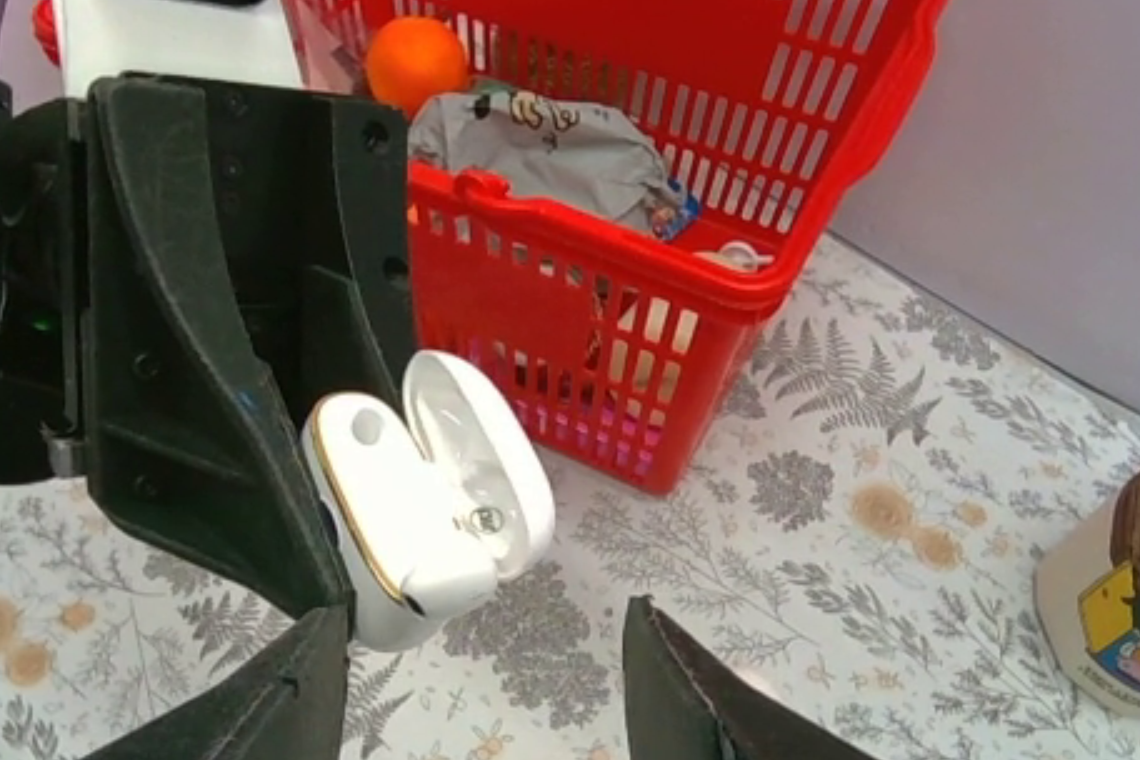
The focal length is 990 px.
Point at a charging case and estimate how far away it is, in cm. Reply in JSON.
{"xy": [438, 496], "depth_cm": 20.5}
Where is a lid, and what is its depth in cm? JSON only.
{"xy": [468, 428], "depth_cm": 20.4}
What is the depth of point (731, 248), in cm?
72.5
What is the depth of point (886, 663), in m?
0.59
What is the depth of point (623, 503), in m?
0.65
